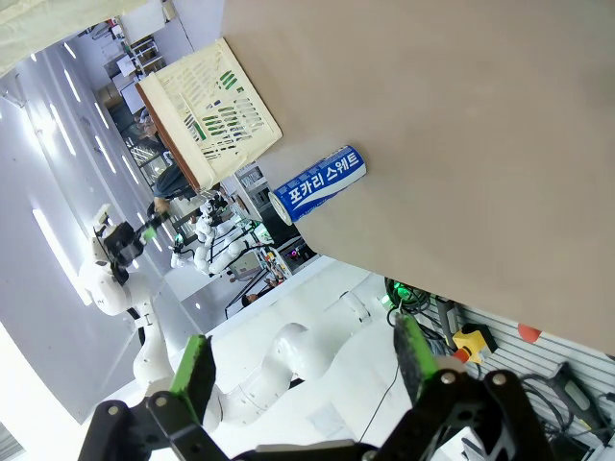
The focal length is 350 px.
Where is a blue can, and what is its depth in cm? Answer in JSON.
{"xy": [336, 172], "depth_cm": 45.7}
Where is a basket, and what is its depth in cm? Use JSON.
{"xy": [214, 122], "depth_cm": 63.5}
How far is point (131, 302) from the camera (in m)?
0.833
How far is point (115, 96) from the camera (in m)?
5.680
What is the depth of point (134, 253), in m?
0.777
